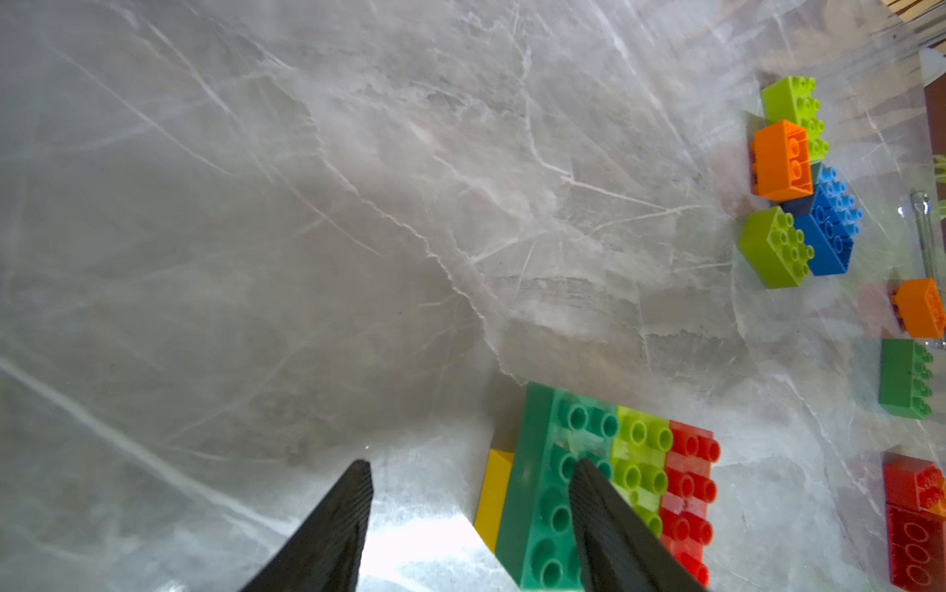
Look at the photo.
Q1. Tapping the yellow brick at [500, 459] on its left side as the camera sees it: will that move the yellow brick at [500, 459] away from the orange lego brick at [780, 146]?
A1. no

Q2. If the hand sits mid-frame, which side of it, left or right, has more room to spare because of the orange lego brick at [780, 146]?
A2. left

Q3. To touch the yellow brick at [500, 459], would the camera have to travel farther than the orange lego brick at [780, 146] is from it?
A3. no

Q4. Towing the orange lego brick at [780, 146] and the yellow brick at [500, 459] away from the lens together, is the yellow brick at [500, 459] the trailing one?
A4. yes

